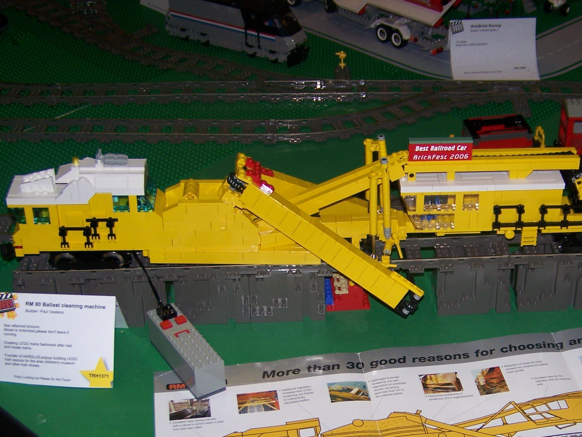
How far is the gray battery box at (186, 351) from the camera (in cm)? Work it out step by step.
Opposite edges: (154, 309), (218, 391)
True size ≈ 10.7 cm
Apparent size = √((218 − 154)² + (391 − 309)²) = 104 px
Focal length ≈ 990 px
Distance from the camera = focal length × true size ÷ apparent size = 990 × 10.7 ÷ 104 = 101.9 cm
